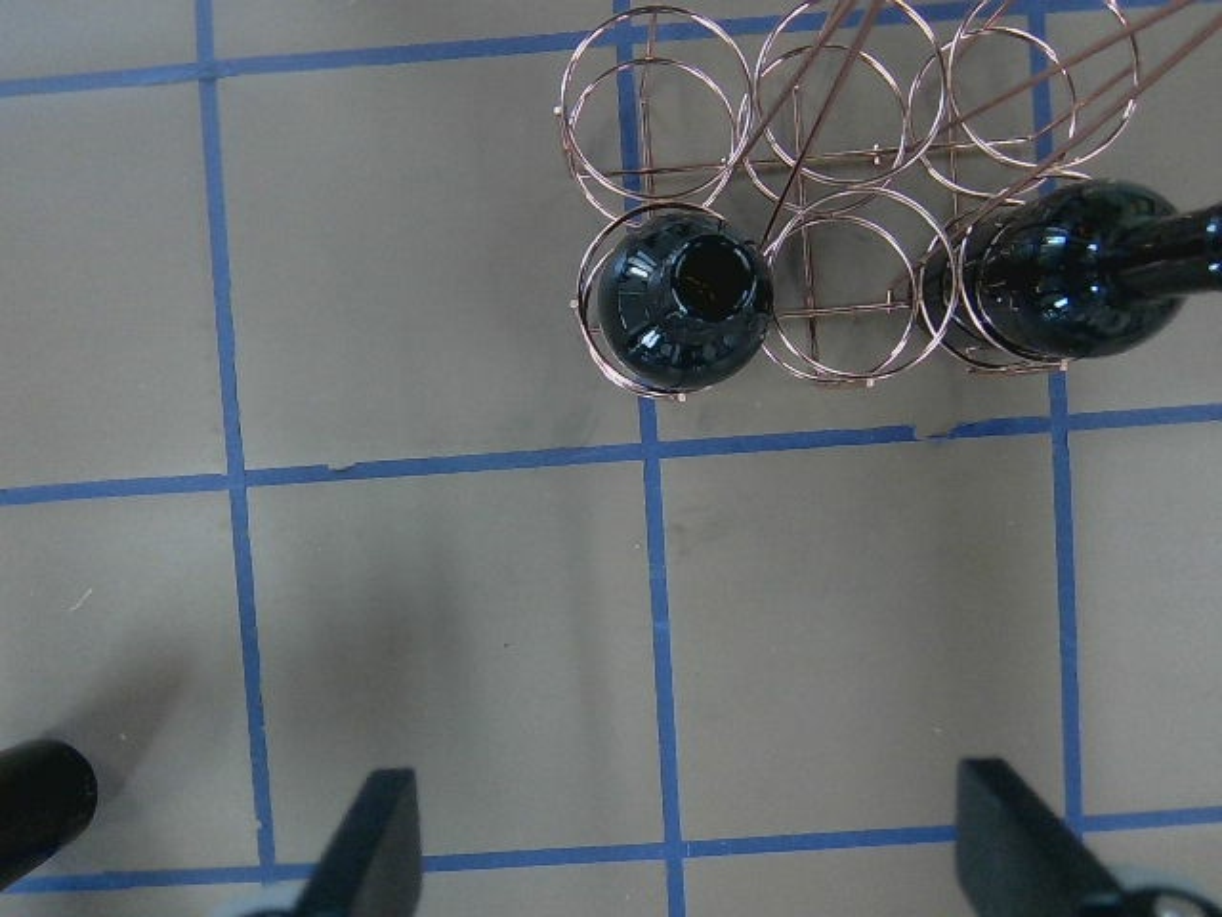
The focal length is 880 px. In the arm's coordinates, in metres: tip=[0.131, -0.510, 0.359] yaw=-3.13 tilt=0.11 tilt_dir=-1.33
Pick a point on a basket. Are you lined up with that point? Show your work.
Basket: pixel (841, 115)
Spot straight below the gripper: (654, 563)
Offset right in the picture ≈ 0.114 m
Offset up in the picture ≈ 0.258 m
Picture right, in the arm's axes = (cos(yaw), sin(yaw)) = (cos(-3.13), sin(-3.13)) = (-1.000, -0.012)
Picture up, in the arm's axes = (-sin(yaw), cos(yaw)) = (0.012, -1.000)
Move = offset right · picture right + offset up · picture up = 0.114 · (-1.000, -0.012) + 0.258 · (0.012, -1.000) = (-0.111, -0.259) m
Target = tip + move = (0.131, -0.510) + (-0.111, -0.259) = (0.020, -0.769) m
Distance to move = √((-0.111)² + (-0.259)²) = 0.282 m
Lined up (within 0.02 m)? 0.282 ≥ 0.02, so no
